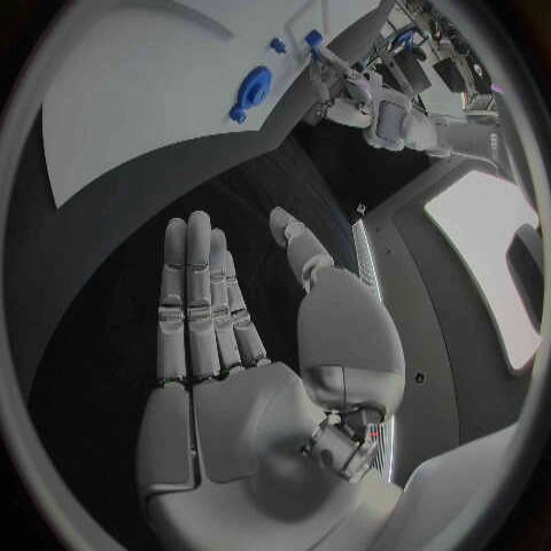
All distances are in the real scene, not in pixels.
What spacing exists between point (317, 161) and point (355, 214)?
97.8cm

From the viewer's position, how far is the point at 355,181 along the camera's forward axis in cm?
207.2

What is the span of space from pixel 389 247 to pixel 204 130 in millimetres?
2300

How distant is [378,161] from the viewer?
173.8 centimetres

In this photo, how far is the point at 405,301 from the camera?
1298 millimetres

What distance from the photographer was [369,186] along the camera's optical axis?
2039 mm

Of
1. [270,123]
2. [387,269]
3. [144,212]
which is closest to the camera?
[144,212]

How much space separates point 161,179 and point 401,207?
270.5 cm

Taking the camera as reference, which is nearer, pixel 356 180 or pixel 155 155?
pixel 155 155

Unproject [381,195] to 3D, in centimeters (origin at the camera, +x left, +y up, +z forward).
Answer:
(-182.4, 104.6, 204.7)

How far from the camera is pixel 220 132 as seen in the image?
8.15 inches

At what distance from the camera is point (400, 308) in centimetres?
133.1

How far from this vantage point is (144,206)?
0.172 m

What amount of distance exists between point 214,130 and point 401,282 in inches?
79.87

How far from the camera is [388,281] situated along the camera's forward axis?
1564 mm

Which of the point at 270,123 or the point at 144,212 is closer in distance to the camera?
the point at 144,212

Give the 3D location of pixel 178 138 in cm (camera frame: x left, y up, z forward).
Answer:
(11.2, 13.2, 13.9)

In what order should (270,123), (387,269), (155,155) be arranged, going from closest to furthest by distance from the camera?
1. (155,155)
2. (270,123)
3. (387,269)

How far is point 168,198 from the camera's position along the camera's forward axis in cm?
22.2

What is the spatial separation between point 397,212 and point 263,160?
2.044m

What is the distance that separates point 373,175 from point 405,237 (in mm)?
926

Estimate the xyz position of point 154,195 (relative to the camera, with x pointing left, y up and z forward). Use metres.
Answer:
(0.176, 0.095, 0.182)
